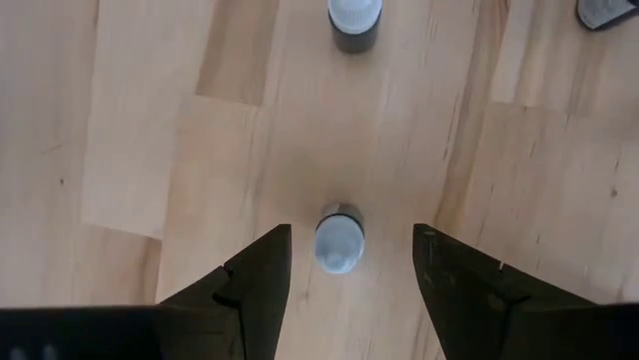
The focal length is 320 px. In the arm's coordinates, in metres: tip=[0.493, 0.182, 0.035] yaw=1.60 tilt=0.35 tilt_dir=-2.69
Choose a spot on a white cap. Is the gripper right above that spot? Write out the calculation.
White cap: at (355, 24)
Where the gripper would land: (356, 235)
Error right in the picture ≈ -0.001 m
Error up in the picture ≈ 0.070 m
Picture right, in the arm's axes = (cos(yaw), sin(yaw)) = (cos(1.60), sin(1.60)) = (-0.029, 1.000)
Picture up, in the arm's axes = (-sin(yaw), cos(yaw)) = (-1.000, -0.029)
Move = error right · picture right + error up · picture up = -0.001 · (-0.029, 1.000) + 0.070 · (-1.000, -0.029) = (-0.070, -0.003) m
Target = tip + move = (0.493, 0.182) + (-0.070, -0.003) = (0.423, 0.179) m
Length of the move = √((-0.070)² + (-0.003)²) = 0.070 m
Lined up (within 0.02 m)? 0.070 ≥ 0.02, so no
